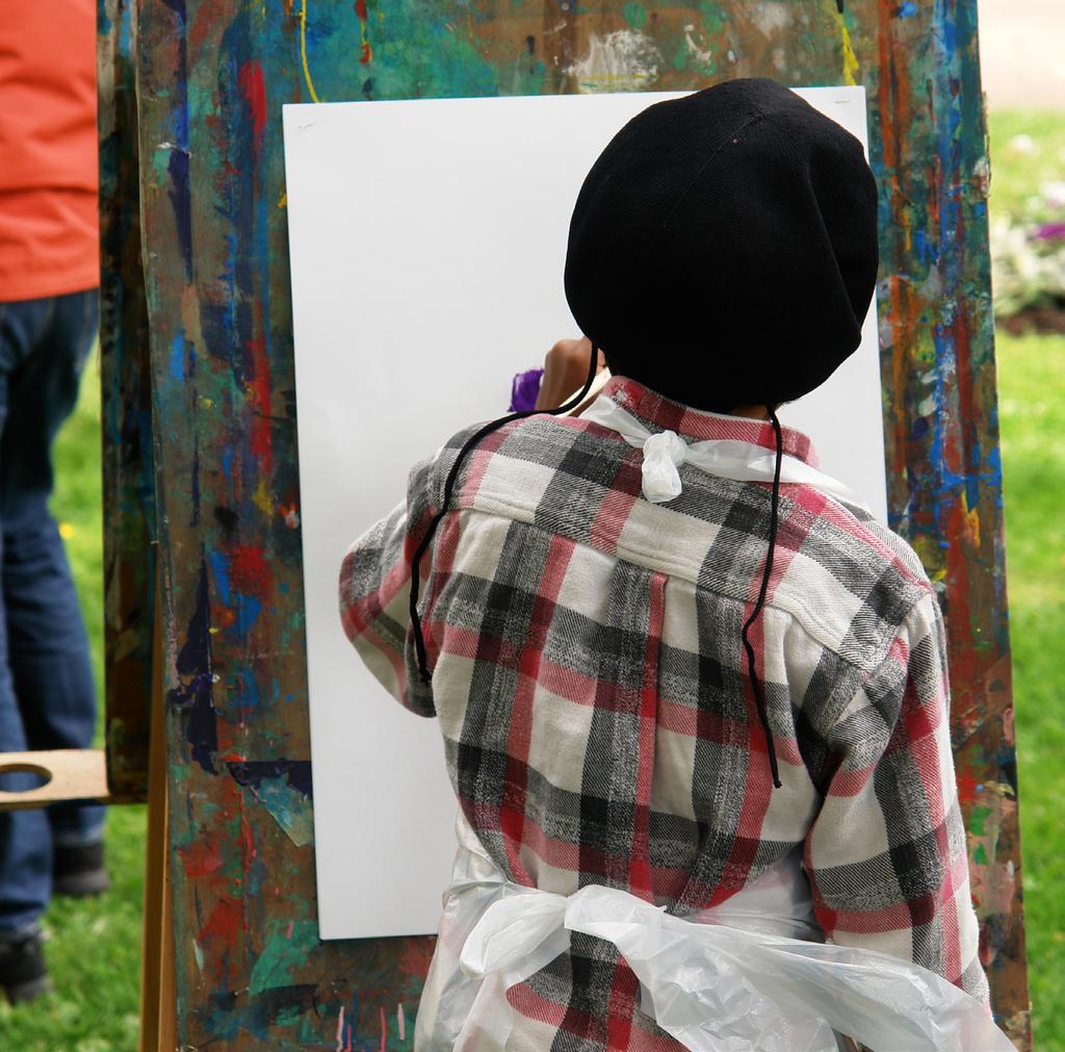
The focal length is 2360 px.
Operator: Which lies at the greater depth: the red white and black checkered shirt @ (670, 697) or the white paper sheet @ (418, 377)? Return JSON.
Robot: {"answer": "white paper sheet"}
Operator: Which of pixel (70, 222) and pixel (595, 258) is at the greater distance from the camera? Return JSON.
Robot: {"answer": "pixel (70, 222)"}
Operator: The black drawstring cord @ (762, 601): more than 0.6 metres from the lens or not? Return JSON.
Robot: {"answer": true}
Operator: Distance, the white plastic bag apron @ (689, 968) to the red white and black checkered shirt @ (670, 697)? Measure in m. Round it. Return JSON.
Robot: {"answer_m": 0.2}
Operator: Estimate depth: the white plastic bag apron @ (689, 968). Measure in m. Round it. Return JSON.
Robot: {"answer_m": 1.5}
